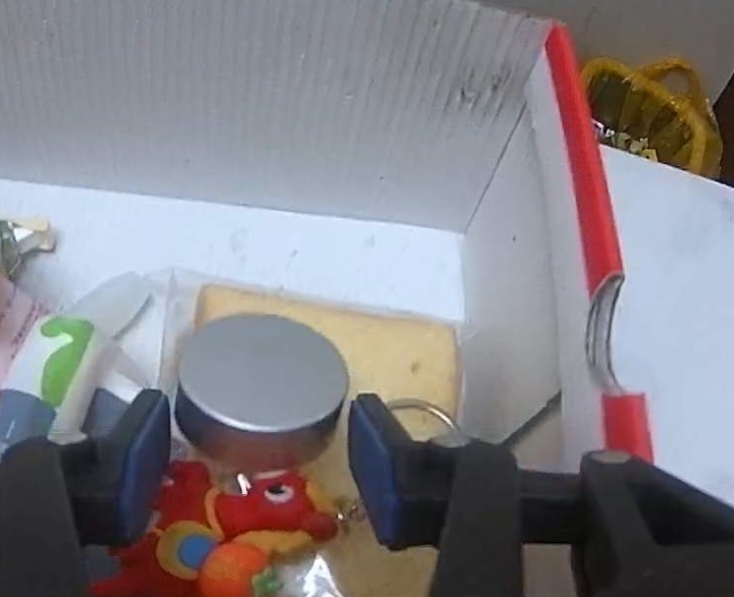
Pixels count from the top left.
distance from the surface at (340, 290) to the surface at (319, 243): 21 mm
the silver tin distance from viewpoint: 150 mm
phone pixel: not found
bread pixel: (406, 354)
